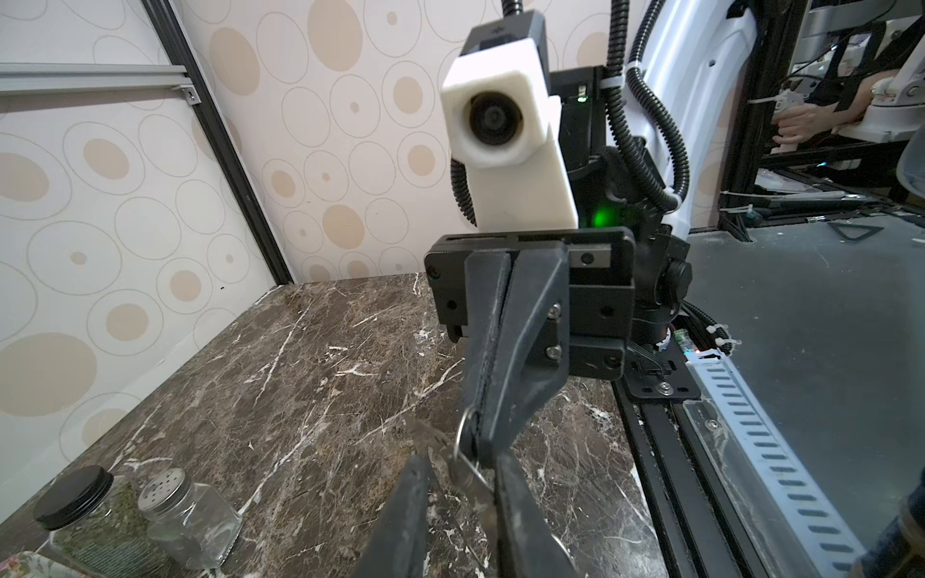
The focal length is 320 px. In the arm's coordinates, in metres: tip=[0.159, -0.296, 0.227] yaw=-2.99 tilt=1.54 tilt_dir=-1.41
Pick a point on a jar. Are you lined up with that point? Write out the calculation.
Jar: at (194, 522)
Spot straight below the gripper: below the picture
Offset right in the picture ≈ -0.256 m
Offset up in the picture ≈ 0.095 m
Picture right, in the arm's axes = (cos(yaw), sin(yaw)) = (cos(-2.99), sin(-2.99)) = (-0.989, -0.151)
Picture up, in the arm's axes = (-sin(yaw), cos(yaw)) = (0.151, -0.989)
Move = offset right * picture right + offset up * picture up = -0.256 * (-0.989, -0.151) + 0.095 * (0.151, -0.989) = (0.268, -0.055) m
New position = tip + move = (0.159, -0.296) + (0.268, -0.055) = (0.427, -0.351) m
Distance to move = sqrt(0.268^2 + (-0.055)^2) = 0.274 m
Lined up (within 0.02 m)? 0.274 >= 0.02, so no
